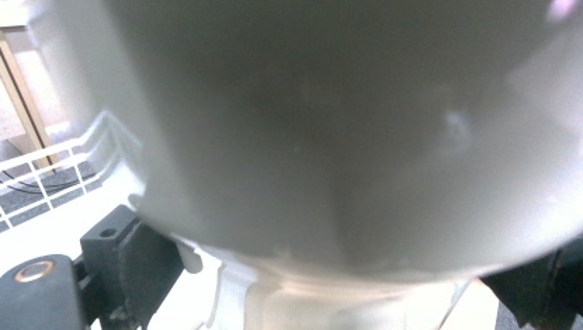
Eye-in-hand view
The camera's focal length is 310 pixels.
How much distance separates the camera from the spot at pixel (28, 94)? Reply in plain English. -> The range from the camera to the spot at pixel (28, 94) is 124.8 cm.
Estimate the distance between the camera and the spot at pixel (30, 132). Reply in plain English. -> The distance between the lens and the spot at pixel (30, 132) is 131.6 cm.
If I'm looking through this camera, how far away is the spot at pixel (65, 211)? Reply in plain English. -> The range from the camera to the spot at pixel (65, 211) is 24.9 cm.
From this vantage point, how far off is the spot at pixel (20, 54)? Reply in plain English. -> The photo places the spot at pixel (20, 54) at a depth of 118.8 cm.
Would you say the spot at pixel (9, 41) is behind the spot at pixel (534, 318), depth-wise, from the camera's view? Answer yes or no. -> Yes
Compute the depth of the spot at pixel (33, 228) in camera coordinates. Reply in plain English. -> The depth of the spot at pixel (33, 228) is 23.2 cm.
